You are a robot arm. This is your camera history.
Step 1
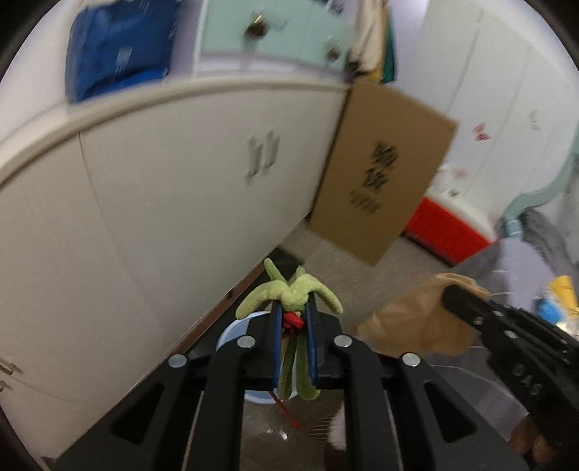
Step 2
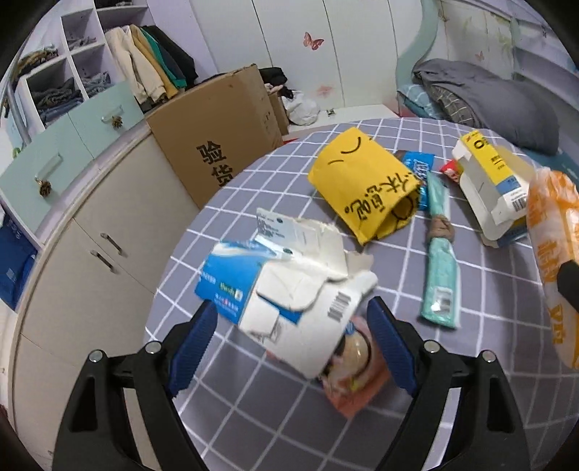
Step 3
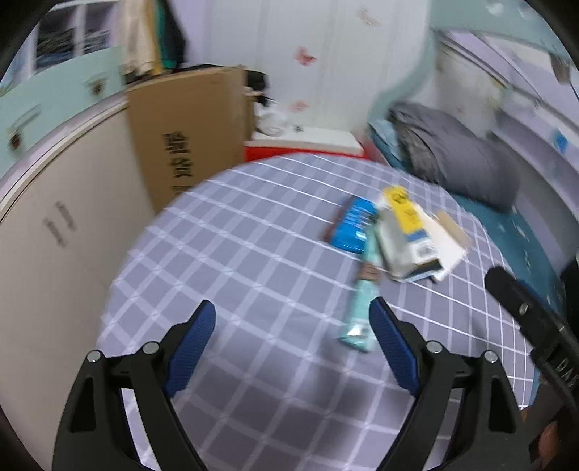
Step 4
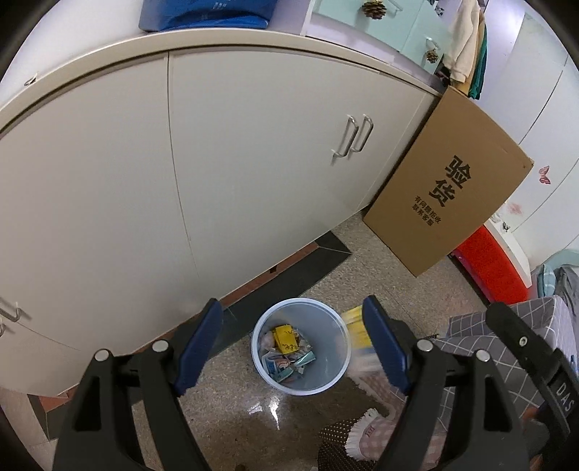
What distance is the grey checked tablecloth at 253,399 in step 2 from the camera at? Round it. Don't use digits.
eleven centimetres

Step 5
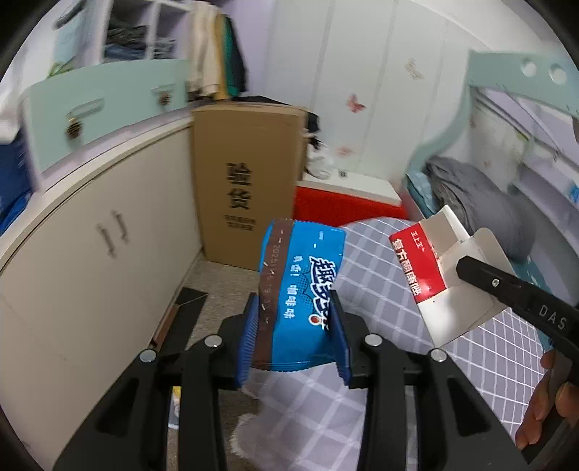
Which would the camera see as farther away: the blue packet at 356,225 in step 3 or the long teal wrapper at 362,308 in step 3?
the blue packet

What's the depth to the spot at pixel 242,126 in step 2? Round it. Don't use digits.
seventy-four centimetres

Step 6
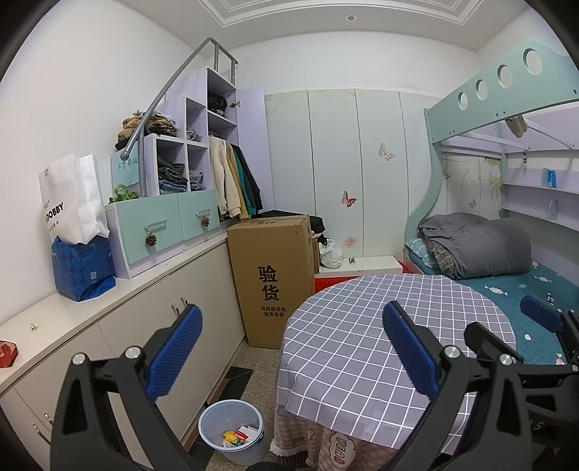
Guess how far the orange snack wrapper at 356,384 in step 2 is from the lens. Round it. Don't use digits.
nine centimetres

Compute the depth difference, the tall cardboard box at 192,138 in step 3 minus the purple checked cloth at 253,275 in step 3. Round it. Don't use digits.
fifty-three centimetres

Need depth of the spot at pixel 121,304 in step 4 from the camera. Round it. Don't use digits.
thirty-three centimetres

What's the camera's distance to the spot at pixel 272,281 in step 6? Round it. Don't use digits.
one hundred twenty-seven centimetres

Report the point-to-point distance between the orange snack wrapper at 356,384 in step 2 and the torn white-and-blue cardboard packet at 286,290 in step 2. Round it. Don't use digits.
seven centimetres

